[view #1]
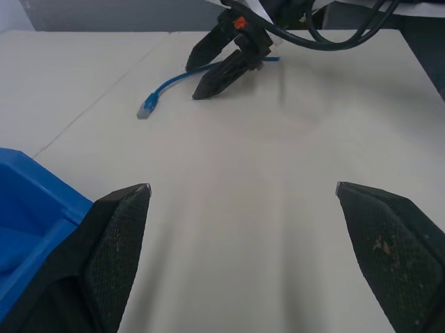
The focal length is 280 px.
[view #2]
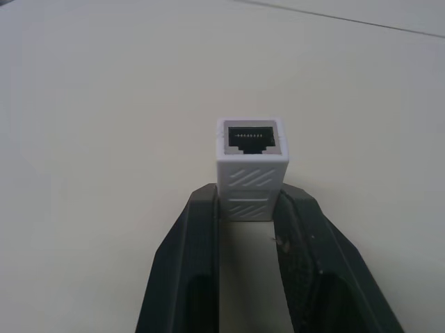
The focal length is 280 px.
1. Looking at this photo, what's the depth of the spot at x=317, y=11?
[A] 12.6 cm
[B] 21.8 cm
B
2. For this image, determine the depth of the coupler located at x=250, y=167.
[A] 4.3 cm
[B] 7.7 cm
B
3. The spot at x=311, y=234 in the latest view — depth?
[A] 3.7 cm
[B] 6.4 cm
B
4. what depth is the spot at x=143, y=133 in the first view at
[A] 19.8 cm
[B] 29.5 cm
B
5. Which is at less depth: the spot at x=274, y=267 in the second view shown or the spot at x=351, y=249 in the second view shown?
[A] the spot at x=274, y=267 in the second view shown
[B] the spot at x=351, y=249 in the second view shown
B
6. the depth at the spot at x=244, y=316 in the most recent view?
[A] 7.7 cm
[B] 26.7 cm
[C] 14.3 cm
A
